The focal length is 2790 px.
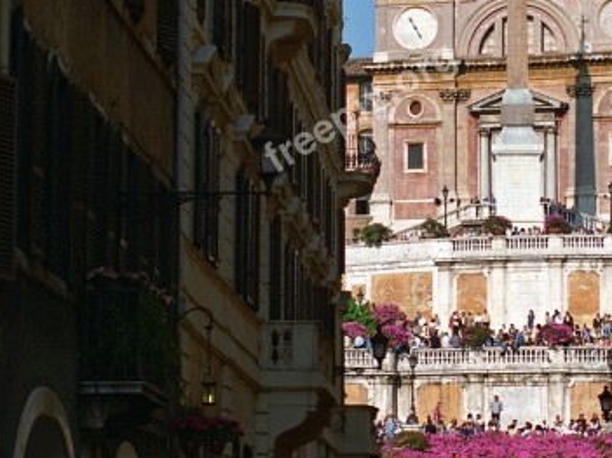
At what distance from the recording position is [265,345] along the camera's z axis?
3884cm

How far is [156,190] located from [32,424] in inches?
248

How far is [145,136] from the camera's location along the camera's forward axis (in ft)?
94.0

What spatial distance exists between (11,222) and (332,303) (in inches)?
1220

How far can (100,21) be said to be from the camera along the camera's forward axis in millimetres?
26022

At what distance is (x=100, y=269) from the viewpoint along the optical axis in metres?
25.3

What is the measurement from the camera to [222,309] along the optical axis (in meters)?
34.0

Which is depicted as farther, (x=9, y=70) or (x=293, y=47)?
(x=293, y=47)

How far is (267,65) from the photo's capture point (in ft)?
129

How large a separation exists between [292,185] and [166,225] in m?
13.5

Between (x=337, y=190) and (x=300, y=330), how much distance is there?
1529 cm

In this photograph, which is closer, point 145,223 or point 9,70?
point 9,70

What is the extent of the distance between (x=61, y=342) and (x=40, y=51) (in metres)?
2.87

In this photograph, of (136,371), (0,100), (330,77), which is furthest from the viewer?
(330,77)

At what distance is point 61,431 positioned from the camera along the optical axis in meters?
24.4

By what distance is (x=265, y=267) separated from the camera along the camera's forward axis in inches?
1541

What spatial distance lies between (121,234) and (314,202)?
2089 centimetres

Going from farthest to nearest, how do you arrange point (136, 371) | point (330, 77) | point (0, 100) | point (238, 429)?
point (330, 77) → point (238, 429) → point (136, 371) → point (0, 100)

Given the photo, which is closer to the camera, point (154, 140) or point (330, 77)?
point (154, 140)

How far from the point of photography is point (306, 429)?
133 ft

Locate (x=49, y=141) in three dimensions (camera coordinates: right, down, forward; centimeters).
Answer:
(-217, -74, 2371)

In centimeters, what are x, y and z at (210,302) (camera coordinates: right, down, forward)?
(-112, 86, 3272)

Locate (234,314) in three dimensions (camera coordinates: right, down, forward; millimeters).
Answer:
(-907, 1084, 35466)
